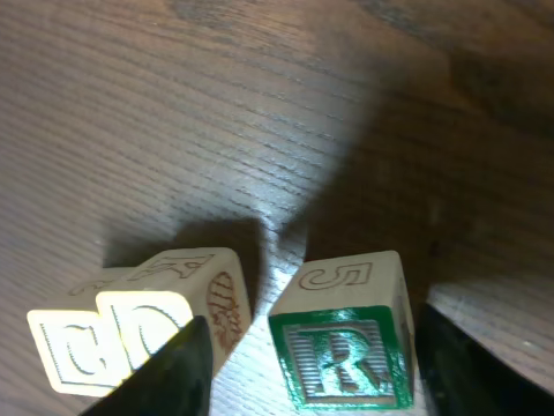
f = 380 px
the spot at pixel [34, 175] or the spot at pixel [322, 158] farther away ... spot at pixel [34, 175]
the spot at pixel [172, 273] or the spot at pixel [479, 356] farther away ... spot at pixel [172, 273]
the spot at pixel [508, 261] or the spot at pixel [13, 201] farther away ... spot at pixel [13, 201]
